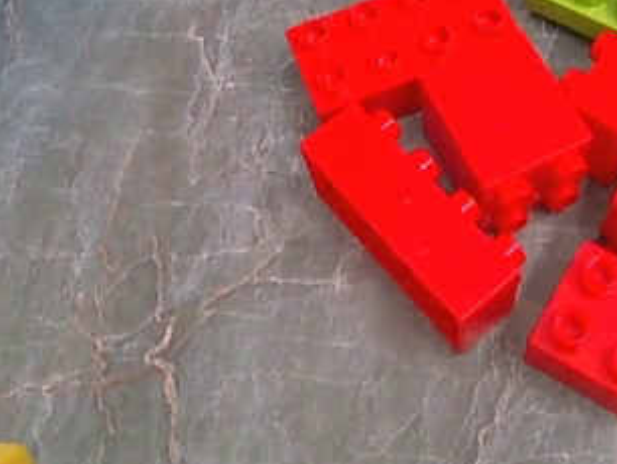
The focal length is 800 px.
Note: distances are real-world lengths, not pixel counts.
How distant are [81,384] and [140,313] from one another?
2.4cm

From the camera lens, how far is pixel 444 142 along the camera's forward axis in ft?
0.69

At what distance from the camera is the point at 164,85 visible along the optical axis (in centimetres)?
25.9

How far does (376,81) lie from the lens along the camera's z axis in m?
0.22

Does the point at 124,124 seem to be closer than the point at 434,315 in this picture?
No

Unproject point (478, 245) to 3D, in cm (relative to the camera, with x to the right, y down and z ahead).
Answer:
(4.1, 0.3, 19.0)

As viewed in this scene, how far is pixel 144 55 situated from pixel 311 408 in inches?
5.03

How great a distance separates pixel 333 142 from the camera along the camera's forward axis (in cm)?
20.7

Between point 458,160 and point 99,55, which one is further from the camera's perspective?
point 99,55

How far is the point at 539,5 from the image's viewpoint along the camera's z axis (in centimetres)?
23.5

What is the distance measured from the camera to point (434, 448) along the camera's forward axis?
0.664ft

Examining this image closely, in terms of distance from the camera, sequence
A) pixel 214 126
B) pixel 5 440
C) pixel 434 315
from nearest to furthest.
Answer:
pixel 434 315 < pixel 5 440 < pixel 214 126

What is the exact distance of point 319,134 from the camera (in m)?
0.21

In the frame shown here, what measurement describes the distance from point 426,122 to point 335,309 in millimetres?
58

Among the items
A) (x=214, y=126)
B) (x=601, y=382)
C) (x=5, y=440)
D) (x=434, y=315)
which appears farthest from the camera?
(x=214, y=126)

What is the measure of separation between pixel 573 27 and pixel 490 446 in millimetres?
128

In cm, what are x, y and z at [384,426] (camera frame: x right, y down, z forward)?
(2.0, 5.0, 20.7)

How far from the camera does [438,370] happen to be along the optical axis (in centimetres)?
20.9

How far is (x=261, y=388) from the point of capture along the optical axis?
0.22 meters

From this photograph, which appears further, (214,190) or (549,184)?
(214,190)

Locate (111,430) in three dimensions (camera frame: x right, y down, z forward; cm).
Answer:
(-5.1, 5.2, 21.9)

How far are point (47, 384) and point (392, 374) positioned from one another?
0.306 ft
